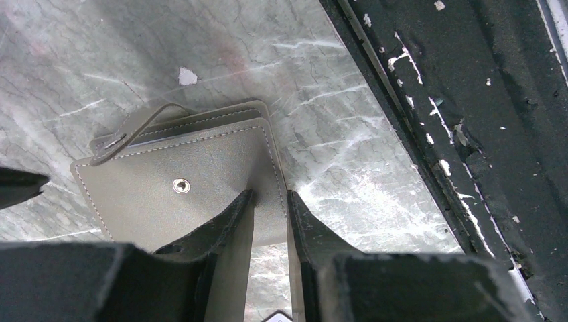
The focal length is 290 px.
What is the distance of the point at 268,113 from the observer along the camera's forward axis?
5.83 inches

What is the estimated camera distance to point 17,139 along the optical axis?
0.560 feet

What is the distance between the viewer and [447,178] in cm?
15.0

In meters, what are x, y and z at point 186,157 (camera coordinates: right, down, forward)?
(-0.047, -0.003, 0.141)

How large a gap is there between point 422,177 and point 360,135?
0.041m

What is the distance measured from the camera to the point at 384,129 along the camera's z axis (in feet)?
0.475

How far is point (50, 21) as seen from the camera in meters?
0.143

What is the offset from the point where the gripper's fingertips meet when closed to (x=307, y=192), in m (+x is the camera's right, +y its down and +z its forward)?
(0.019, -0.001, 0.014)

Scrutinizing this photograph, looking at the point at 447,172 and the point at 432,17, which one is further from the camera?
the point at 447,172

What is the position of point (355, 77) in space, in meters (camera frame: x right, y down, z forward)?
(0.034, -0.040, 0.137)

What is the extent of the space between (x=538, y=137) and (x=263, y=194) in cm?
13.6

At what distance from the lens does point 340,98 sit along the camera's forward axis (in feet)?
0.464

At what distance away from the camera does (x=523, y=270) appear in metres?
0.166

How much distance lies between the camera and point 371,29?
128 millimetres

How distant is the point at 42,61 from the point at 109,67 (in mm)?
38

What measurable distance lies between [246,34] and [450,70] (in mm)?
95

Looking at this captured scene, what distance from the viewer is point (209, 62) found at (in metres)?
0.142

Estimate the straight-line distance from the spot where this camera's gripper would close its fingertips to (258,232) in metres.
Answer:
0.025

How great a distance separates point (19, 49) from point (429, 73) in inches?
8.13

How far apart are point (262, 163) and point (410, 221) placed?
9.1 centimetres

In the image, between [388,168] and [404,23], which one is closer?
[404,23]

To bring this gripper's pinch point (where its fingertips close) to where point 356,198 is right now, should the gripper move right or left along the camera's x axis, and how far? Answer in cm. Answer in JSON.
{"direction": "right", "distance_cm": 4.7}

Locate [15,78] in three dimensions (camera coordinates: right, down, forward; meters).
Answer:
(-0.146, -0.046, 0.156)

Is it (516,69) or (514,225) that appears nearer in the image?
(516,69)

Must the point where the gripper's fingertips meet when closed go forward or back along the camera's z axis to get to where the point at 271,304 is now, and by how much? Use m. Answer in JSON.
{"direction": "forward", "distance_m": 0.049}
